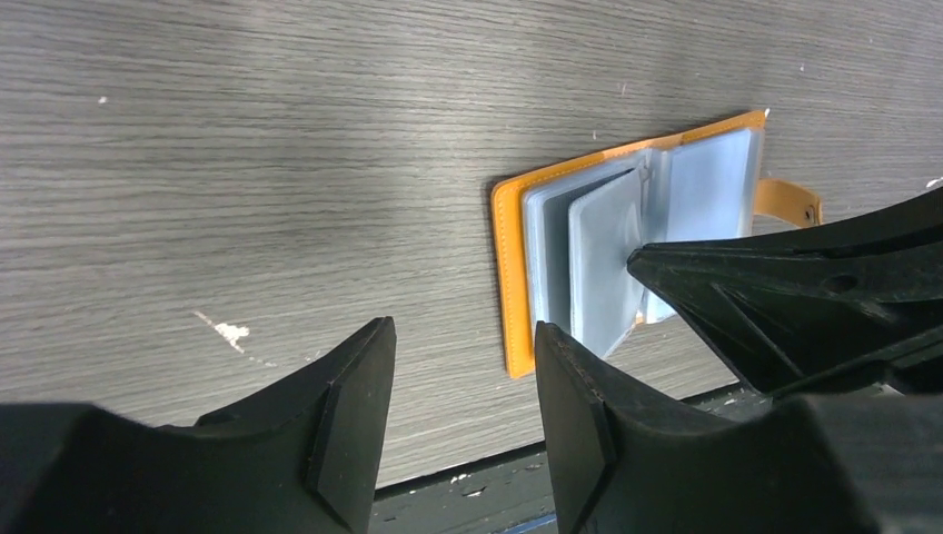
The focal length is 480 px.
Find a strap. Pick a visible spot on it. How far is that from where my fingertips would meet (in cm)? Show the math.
Where the fingertips would meet: pixel (461, 327), depth ≈ 14.9 cm
Strap: pixel (787, 203), depth ≈ 25.2 cm
Ahead = object depth - fingertip depth = 25.2 - 14.9 = 10.3 cm
Right of the fingertips ≈ 17.1 cm
Down from the fingertips ≈ -5.3 cm
Distance = sqrt(ahead^2 + right^2 + down^2) = sqrt(10.3^2 + 17.1^2 + (-5.3)^2) = 20.7 cm
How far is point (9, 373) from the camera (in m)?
0.148
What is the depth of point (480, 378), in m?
0.238
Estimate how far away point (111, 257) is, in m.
0.147
